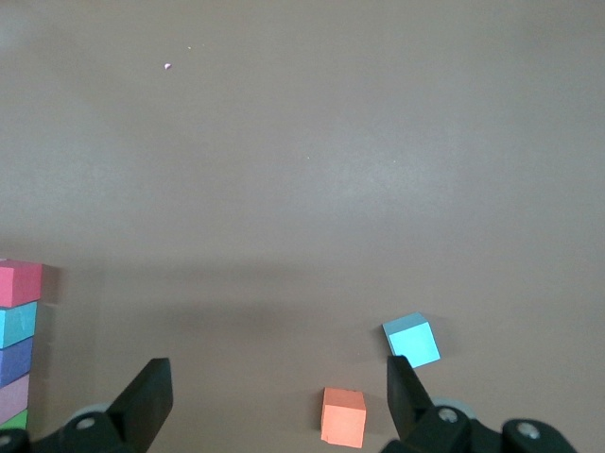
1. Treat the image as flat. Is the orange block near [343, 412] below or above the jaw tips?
Below.
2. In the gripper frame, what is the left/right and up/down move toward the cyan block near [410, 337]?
Right: 17 centimeters, down: 14 centimeters.
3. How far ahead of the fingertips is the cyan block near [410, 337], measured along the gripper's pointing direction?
36 centimeters.
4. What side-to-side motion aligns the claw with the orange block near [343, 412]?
Right: 7 centimeters.
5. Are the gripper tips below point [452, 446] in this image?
No.
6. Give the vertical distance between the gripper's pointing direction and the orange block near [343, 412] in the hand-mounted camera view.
Down: 26 centimeters.
